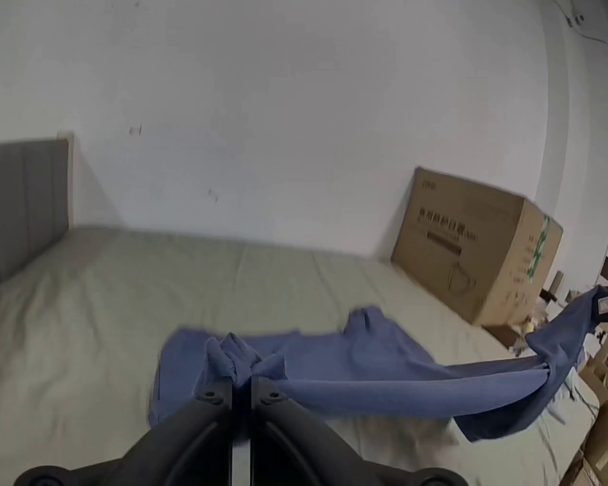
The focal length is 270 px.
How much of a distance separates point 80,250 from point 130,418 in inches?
25.30

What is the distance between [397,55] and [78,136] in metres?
1.40

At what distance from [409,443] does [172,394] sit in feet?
1.27

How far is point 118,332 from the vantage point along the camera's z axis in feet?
1.32

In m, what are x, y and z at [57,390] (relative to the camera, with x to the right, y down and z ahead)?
(-0.341, 0.213, 0.236)

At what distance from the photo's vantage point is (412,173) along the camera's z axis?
128.5 cm

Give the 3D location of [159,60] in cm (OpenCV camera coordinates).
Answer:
(-48.6, -69.7, 76.6)

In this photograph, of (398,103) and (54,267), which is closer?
(54,267)

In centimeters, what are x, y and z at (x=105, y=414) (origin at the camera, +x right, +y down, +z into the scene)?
(-25.4, 23.2, 24.6)

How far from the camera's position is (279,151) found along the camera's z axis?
1043 millimetres

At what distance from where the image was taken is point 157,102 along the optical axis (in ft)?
2.70

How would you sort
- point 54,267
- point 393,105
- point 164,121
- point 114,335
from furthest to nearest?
point 393,105 > point 164,121 > point 54,267 > point 114,335

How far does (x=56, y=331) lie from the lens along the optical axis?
13.09 inches

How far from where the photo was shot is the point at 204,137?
93.2 cm

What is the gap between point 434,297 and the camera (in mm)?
1047

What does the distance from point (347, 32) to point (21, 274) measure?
1.44 metres

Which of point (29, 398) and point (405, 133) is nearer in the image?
point (29, 398)

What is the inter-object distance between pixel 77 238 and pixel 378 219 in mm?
1281

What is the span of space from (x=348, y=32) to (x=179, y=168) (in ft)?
3.02

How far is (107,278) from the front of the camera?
55.7 cm

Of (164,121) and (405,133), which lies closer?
(164,121)

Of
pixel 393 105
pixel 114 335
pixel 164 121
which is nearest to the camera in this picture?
pixel 114 335

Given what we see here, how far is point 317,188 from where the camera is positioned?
115.2cm
